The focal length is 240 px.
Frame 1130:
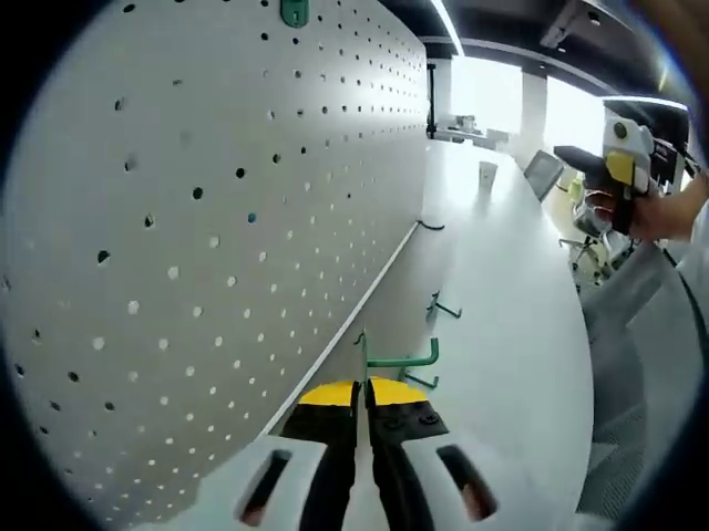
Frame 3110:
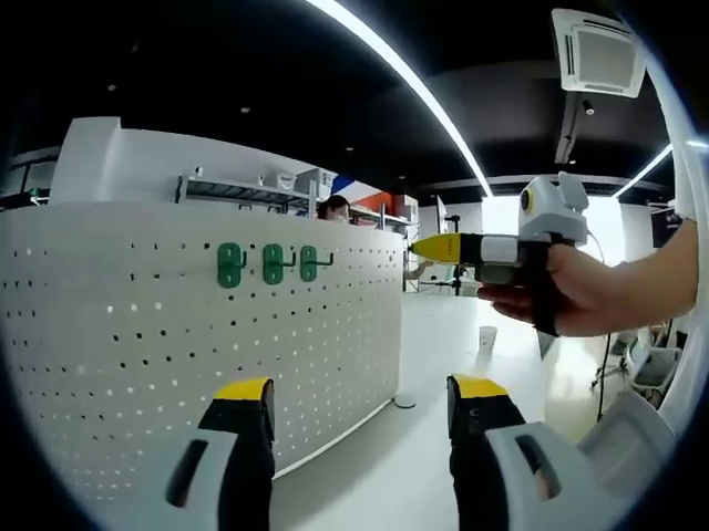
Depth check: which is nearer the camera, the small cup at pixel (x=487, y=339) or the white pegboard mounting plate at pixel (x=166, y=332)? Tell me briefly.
The white pegboard mounting plate is nearer.

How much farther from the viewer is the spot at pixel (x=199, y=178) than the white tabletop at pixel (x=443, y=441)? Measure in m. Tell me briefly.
1.35 m more distance.

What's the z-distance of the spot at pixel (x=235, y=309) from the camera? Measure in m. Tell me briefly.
I'd estimate 0.21 m.

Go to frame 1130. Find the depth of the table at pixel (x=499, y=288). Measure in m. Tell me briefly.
Approximately 0.31 m.

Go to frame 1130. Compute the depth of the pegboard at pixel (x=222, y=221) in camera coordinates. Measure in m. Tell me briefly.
That's 0.10 m.

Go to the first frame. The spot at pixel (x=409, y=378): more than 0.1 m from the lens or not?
Yes

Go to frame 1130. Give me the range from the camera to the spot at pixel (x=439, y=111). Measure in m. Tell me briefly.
4.02 m or so.

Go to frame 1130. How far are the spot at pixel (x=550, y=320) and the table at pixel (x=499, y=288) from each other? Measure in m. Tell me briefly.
0.10 m or so.

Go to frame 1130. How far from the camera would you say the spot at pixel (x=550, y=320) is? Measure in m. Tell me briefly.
0.25 m, roughly.

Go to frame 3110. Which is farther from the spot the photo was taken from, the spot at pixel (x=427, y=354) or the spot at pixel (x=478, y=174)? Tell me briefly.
The spot at pixel (x=478, y=174), I'd say.

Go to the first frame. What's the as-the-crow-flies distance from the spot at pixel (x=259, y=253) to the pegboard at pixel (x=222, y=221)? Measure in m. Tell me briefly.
Around 0.03 m.

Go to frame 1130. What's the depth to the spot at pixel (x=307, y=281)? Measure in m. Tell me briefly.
I'd estimate 0.18 m.

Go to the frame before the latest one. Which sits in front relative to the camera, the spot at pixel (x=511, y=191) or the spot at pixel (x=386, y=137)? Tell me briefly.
The spot at pixel (x=386, y=137), it seems.

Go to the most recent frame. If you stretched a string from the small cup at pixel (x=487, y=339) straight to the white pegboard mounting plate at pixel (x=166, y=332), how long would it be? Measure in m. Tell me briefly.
It comes to 0.84 m.

